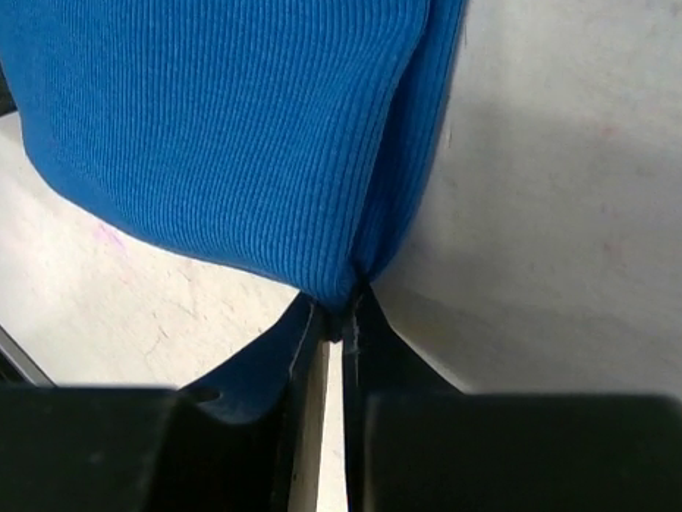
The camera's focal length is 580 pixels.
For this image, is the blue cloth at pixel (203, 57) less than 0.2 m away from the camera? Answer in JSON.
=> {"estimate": true}
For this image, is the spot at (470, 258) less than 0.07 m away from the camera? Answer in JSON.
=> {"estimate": false}
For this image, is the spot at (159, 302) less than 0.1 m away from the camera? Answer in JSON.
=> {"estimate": false}
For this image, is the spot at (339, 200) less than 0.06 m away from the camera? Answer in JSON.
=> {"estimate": false}
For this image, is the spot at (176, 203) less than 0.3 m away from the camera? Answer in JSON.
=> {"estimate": true}
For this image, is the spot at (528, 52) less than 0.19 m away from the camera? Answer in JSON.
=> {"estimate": true}
